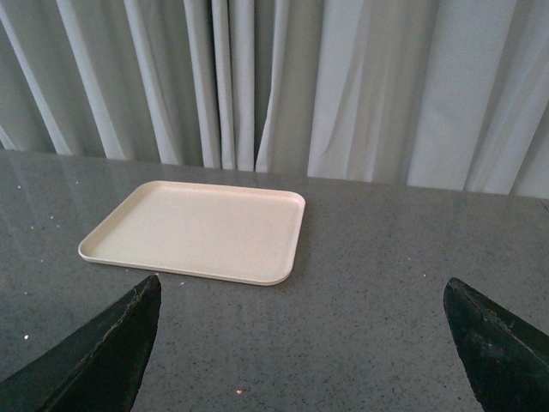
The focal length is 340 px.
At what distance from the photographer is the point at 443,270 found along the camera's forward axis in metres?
0.45

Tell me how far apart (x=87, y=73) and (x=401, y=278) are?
2.125 ft

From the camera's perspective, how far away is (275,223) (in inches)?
21.32

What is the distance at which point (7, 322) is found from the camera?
1.243 ft

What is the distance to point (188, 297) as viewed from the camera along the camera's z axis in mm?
410

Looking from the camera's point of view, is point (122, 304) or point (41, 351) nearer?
point (122, 304)

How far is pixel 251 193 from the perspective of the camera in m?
0.61

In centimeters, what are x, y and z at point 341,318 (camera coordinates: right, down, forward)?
(7.5, 12.1, 38.3)

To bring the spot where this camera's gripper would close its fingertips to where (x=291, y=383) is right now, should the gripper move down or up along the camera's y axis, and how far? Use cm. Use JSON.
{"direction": "down", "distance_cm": 14.0}

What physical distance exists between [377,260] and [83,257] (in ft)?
1.30

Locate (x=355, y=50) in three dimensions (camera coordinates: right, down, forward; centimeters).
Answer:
(12.2, -24.2, 51.4)

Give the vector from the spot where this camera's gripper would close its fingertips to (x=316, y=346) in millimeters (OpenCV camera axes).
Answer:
(35, 119, 253)

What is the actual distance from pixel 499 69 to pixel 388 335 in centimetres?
42.2

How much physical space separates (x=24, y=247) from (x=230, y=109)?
0.39 metres

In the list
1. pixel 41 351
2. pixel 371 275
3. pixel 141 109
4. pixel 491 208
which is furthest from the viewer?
pixel 141 109

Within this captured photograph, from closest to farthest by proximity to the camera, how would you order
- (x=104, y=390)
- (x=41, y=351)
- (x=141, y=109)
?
(x=104, y=390) → (x=41, y=351) → (x=141, y=109)

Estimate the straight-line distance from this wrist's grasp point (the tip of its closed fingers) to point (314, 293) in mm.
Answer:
327

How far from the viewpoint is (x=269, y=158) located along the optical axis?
2.195 ft

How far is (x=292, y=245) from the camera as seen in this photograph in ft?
1.60

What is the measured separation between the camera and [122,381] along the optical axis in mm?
79

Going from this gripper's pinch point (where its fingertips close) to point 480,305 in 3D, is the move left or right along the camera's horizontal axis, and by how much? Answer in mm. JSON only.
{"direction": "right", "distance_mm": 43}

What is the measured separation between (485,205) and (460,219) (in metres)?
0.08

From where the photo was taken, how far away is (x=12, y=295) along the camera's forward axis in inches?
16.21

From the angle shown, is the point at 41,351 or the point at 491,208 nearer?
the point at 41,351

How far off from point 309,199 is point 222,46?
11.55 inches

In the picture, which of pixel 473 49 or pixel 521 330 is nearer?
pixel 521 330

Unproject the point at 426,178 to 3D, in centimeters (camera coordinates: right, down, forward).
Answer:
(27.9, -5.7, 62.4)
